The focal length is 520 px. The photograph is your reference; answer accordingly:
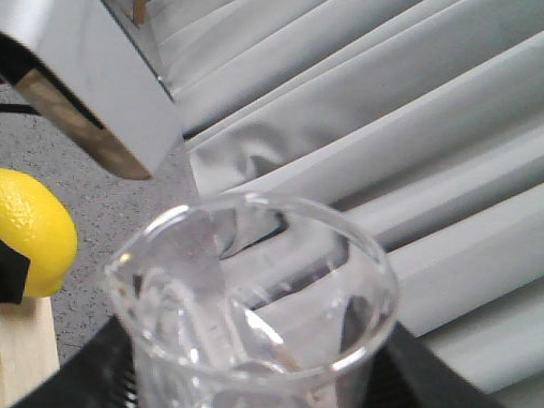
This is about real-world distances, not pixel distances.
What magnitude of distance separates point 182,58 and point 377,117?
353 mm

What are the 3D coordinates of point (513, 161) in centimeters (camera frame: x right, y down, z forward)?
(26.4, -4.7, 58.6)

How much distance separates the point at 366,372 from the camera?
98 mm

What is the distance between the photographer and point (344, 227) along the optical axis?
110 millimetres

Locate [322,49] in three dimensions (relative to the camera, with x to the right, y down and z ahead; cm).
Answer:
(7.5, -22.8, 77.4)

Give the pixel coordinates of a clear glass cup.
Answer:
[253,322]

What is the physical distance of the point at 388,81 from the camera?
71.2 cm

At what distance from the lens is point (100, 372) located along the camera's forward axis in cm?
8.3

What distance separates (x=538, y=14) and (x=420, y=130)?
0.707ft

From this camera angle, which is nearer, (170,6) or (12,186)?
(12,186)

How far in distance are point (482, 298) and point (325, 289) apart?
0.51 m

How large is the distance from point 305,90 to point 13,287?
0.59 metres

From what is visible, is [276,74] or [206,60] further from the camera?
[206,60]

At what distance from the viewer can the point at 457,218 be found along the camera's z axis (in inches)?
23.90

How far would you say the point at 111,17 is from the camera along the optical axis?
0.397ft

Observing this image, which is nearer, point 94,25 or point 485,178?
point 94,25

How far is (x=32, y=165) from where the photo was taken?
45.9cm

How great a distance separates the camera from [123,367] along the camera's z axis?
0.287ft
